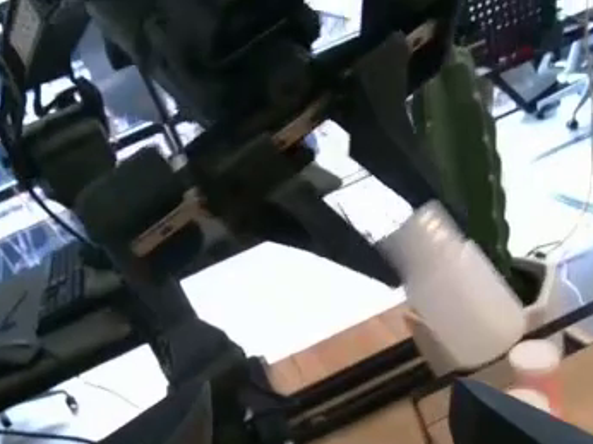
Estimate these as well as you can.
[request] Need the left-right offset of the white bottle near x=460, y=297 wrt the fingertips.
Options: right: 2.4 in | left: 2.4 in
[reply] right: 2.4 in
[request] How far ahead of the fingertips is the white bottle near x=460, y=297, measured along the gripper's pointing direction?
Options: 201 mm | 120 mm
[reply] 120 mm
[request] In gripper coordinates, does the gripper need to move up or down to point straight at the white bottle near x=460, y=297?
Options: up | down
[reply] down
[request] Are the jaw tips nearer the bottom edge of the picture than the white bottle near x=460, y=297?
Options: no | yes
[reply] yes
